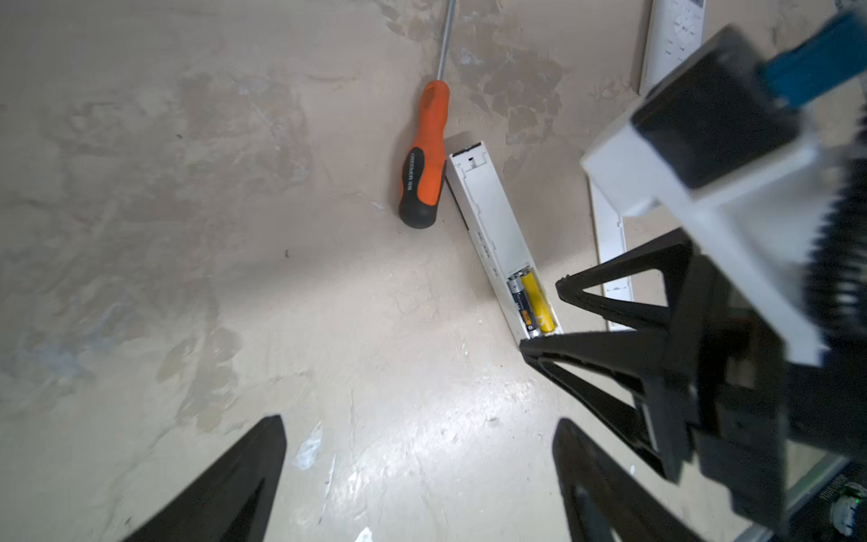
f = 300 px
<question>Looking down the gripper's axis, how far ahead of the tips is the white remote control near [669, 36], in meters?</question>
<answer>0.276</answer>
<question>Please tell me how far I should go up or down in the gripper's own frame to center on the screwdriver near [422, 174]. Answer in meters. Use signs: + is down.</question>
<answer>-0.047</answer>
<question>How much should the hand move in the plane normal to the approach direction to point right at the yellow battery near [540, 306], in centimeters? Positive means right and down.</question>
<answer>(9.3, 3.9)</answer>
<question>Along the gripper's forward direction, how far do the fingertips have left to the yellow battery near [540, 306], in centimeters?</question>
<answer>12.3</answer>
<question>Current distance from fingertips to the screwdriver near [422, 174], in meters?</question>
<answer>0.148</answer>
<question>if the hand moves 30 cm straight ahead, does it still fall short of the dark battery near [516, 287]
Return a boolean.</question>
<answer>false</answer>
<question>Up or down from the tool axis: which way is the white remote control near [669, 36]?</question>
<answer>up</answer>
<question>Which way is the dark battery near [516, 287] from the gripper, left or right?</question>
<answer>right</answer>
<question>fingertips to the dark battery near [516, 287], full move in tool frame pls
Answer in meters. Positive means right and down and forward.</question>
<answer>(0.074, 0.024, 0.123)</answer>
